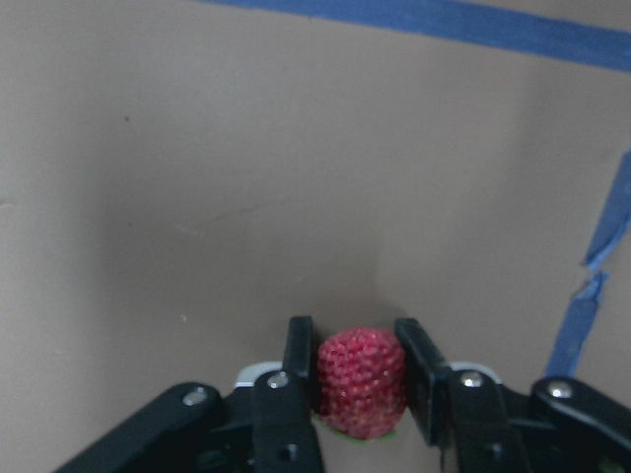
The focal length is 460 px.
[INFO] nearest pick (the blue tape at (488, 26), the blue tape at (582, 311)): the blue tape at (488, 26)
